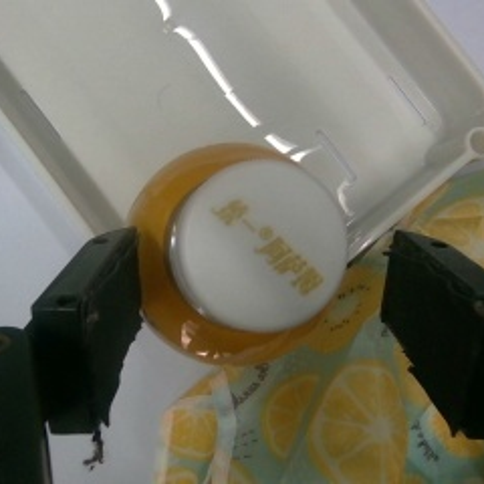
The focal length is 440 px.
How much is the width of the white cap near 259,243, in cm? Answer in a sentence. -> The estimated width of the white cap near 259,243 is 4.1 centimeters.
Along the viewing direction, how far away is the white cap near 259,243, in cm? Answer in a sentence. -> In this image, the depth of the white cap near 259,243 is roughly 9.7 centimeters.
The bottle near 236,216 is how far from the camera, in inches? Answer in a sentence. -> From where the picture was taken, the bottle near 236,216 is about 3.8 inches away.
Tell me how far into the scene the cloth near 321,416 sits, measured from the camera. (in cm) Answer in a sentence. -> In camera coordinates, the cloth near 321,416 has a depth of 15.8 centimeters.
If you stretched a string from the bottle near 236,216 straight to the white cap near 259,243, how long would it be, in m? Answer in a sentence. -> Between the bottle near 236,216 and the white cap near 259,243, the distance is 0.008 meters.
